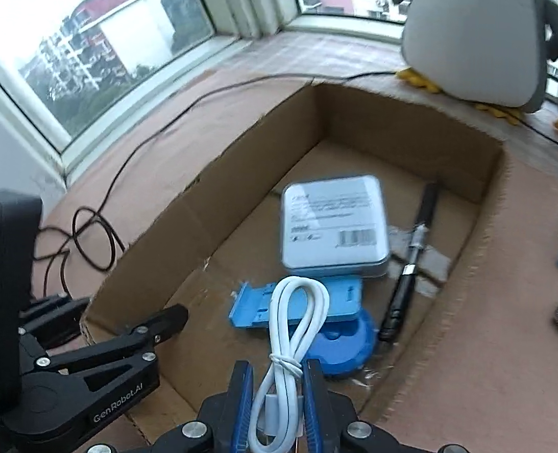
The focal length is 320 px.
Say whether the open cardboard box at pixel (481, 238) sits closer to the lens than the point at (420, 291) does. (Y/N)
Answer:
Y
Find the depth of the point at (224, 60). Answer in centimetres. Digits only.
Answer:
49.2
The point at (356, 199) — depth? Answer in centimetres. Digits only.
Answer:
20.3
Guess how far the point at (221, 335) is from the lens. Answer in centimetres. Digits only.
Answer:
19.8
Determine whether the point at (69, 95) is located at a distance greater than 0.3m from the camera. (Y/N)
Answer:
Y
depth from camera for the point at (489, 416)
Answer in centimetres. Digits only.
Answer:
13.2
